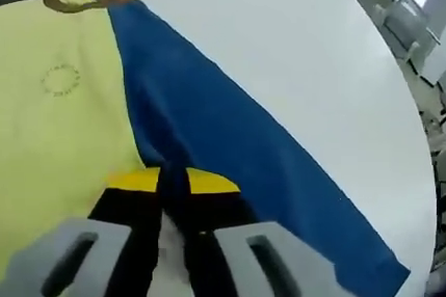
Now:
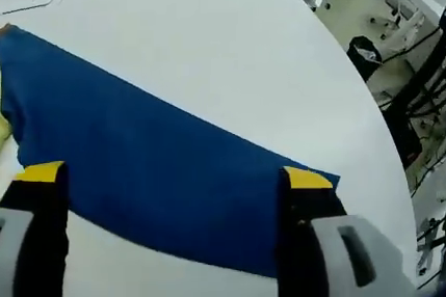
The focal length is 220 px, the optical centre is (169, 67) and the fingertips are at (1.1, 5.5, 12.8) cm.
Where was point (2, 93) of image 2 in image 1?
[127, 102]
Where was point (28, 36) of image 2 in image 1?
[164, 27]
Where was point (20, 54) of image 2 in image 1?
[152, 47]
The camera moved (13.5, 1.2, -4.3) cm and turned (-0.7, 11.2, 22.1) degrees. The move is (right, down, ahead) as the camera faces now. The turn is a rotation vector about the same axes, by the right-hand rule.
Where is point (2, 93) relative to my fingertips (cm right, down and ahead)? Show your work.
Match in image 1: (127, 102)
Lens distortion: too large to triangulate
Estimated depth ~ 18.7 cm
Right of the camera ~ -18.1 cm
Down from the camera ~ 2.9 cm
From the fingertips = (right, down, depth) - fingertips = (-18.1, 2.9, 18.7) - (1.1, 5.5, 12.8) = (-19.2, -2.6, 5.9) cm
If I closed now, would that point be between the fingertips? no
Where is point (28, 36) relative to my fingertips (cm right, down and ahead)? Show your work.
Match in image 1: (164, 27)
Lens distortion: too large to triangulate
Estimated depth ~ 26.0 cm
Right of the camera ~ -19.7 cm
Down from the camera ~ -4.3 cm
From the fingertips = (right, down, depth) - fingertips = (-19.7, -4.3, 26.0) - (1.1, 5.5, 12.8) = (-20.8, -9.8, 13.2) cm
If I closed now, would that point be between the fingertips? no
